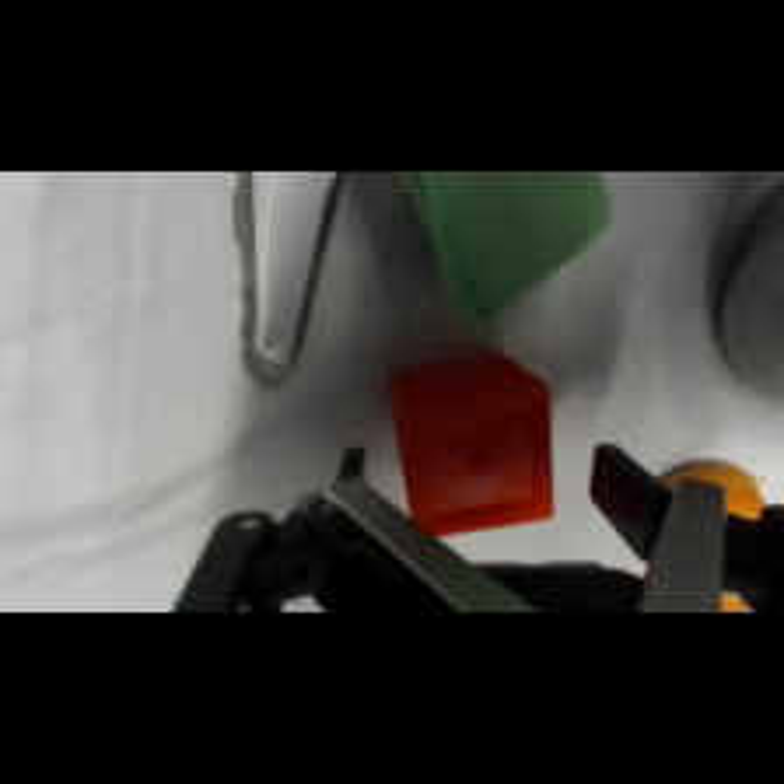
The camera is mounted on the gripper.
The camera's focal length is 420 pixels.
The width of the red cube is 0.055 meters.
The red cube lies at roughly 0.156 meters from the camera.
